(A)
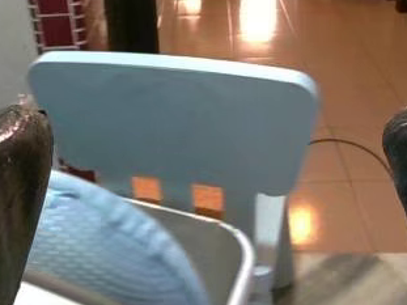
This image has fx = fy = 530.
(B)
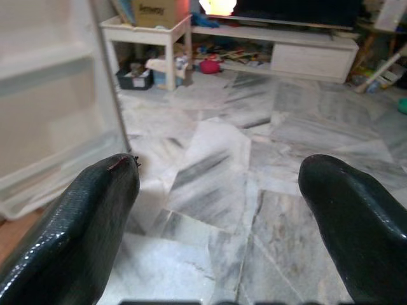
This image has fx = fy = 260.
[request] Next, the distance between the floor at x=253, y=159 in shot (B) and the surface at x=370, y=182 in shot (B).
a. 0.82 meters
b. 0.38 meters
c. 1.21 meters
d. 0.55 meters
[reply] c. 1.21 meters
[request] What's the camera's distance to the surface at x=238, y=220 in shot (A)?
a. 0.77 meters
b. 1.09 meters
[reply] a. 0.77 meters
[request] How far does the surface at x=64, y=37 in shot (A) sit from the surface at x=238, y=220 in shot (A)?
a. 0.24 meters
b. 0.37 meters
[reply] b. 0.37 meters
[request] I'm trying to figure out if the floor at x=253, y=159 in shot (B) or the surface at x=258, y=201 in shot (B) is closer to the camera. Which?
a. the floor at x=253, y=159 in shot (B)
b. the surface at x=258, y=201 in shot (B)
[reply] b. the surface at x=258, y=201 in shot (B)
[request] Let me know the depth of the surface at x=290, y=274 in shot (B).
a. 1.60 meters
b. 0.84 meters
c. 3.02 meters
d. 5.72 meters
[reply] b. 0.84 meters
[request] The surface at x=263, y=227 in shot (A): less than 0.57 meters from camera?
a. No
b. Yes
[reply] a. No
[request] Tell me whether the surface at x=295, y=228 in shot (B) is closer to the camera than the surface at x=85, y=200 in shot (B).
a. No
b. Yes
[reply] a. No
